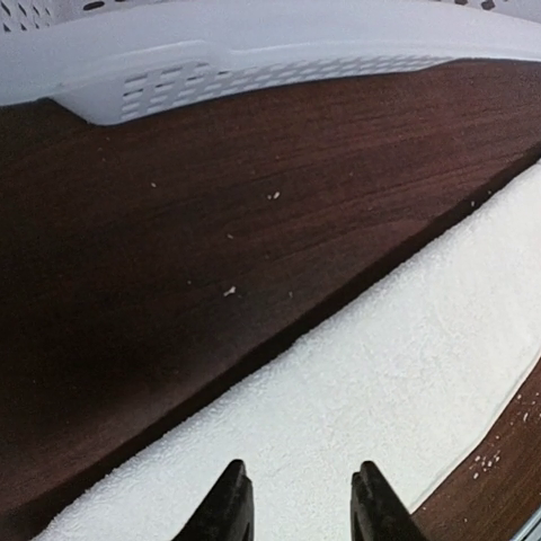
**If this image were projected onto a see-through screen, is the white perforated basket at 120,61 on the left or right for viewers on the projector's side?**
Left.

**If the towel at 402,380 were pushed a little toward the right edge of the frame, would it get farther from the centre?**
Yes.

